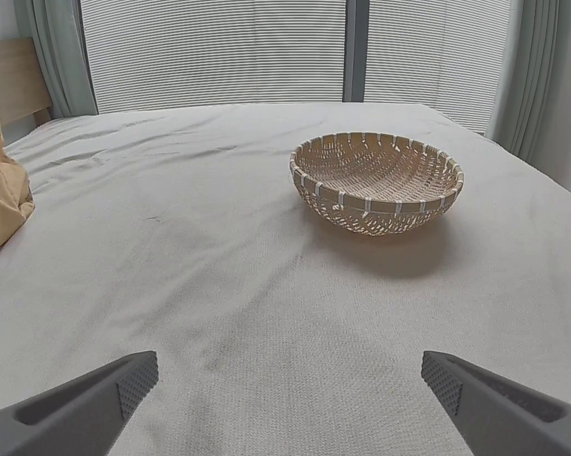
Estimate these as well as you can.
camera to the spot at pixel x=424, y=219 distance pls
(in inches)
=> about 14.0 inches
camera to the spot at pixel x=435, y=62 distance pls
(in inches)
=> about 47.9 inches
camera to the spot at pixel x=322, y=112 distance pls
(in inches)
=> about 42.2 inches
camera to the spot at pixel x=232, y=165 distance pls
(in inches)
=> about 24.6 inches
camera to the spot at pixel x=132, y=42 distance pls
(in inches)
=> about 48.0 inches
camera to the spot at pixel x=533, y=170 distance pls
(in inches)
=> about 23.7 inches
